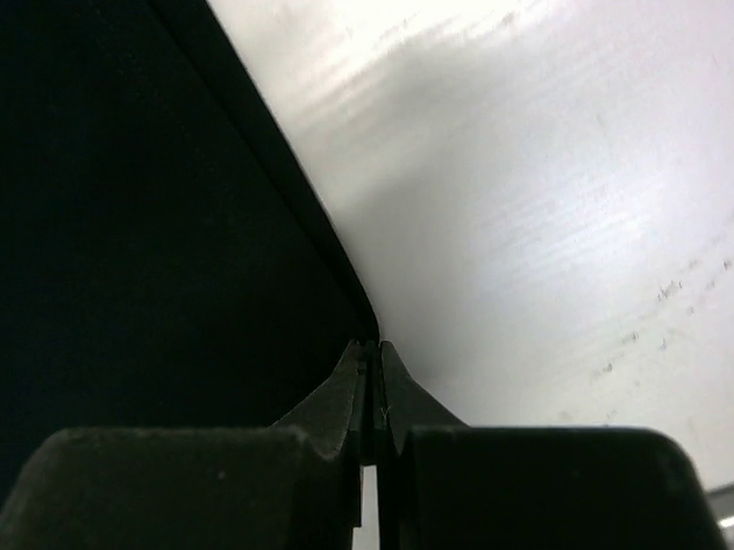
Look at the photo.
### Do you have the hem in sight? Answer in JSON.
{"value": true}

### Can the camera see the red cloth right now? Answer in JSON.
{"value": false}

